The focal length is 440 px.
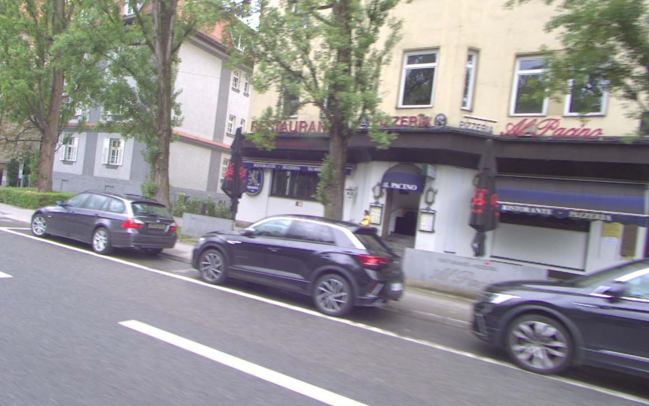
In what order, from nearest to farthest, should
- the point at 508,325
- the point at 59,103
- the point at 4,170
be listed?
the point at 508,325, the point at 59,103, the point at 4,170

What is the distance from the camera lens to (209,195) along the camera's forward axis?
91.4ft

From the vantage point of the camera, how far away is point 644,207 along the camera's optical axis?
13.6 metres

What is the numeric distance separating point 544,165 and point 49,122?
72.1ft

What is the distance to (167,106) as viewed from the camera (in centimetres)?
1679

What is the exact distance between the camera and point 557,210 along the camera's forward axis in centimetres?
1417

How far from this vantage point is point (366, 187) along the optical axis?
18.7 metres

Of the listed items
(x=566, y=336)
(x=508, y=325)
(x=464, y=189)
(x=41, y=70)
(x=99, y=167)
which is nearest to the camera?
(x=566, y=336)

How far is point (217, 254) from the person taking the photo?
8.32m

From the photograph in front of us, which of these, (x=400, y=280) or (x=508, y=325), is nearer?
(x=508, y=325)

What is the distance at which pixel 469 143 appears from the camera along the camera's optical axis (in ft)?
52.0

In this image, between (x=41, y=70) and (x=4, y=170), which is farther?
(x=4, y=170)

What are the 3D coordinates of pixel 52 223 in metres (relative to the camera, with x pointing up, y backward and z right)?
(-0.51, -10.92, -7.11)

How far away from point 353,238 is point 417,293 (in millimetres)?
3606

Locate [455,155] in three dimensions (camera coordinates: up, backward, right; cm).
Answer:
(167, -1664, 475)

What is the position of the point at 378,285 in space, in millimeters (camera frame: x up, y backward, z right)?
(-1253, -7022, 827)

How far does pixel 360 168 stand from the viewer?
64.4 ft

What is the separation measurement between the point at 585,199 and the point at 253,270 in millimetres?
11581

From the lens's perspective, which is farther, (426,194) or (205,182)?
(205,182)

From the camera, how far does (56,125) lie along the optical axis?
21.1 metres

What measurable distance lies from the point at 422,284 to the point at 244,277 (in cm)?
530

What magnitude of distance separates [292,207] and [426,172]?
7.79 metres

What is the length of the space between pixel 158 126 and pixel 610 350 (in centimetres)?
1568
